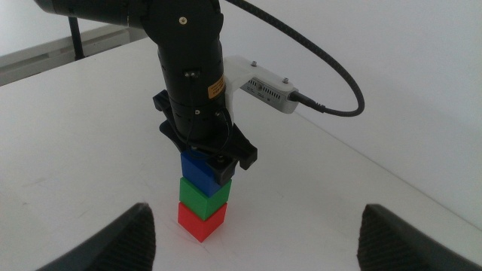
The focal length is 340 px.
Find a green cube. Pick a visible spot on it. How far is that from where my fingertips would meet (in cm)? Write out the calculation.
Where the fingertips would meet: pixel (257, 229), depth ≈ 11.9 cm
Green cube: pixel (203, 205), depth ≈ 44.0 cm
Ahead = object depth − fingertip depth = 44.0 − 11.9 = 32.1 cm
Right of the fingertips ≈ -4.9 cm
Down from the fingertips ≈ 5.7 cm
Distance = √(ahead² + right² + down²) = √(32.1² + (-4.9)² + 5.7²) = 33.0 cm
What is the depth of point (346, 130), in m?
0.708
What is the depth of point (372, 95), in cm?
63.5
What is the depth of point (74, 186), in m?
0.533
